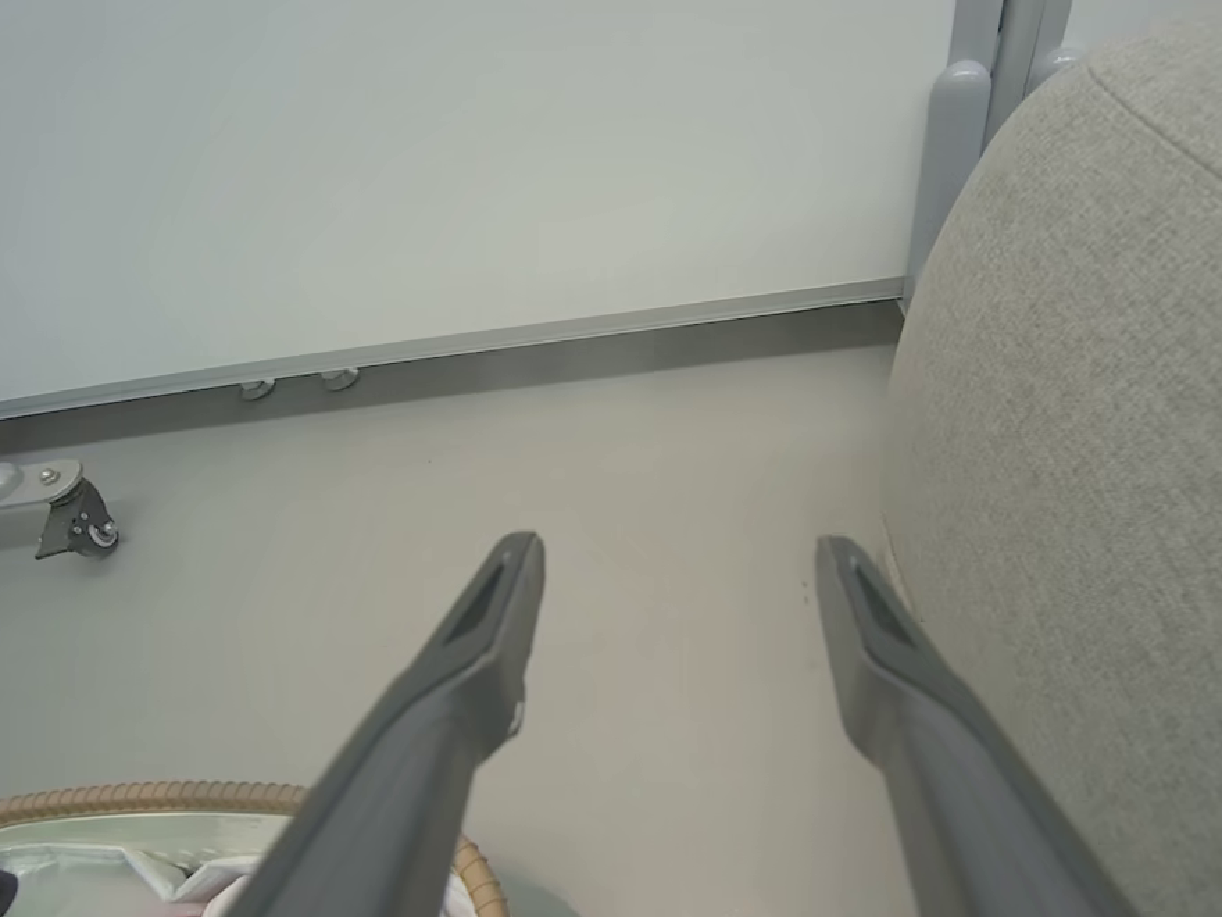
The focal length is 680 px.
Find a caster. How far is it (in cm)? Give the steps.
Position in the image: (77, 530)
Edge pixels: (76, 484), (78, 553)
Span in the image = √((78 − 76)² + (553 − 484)²) = 69 px
True span ≈ 5.9 cm
Distance from the camera = focal length × true span ÷ span in the image = 680 × 5.9 ÷ 69 = 58.1 cm
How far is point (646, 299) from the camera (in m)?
0.577
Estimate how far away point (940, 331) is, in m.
0.259
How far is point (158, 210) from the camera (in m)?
0.507
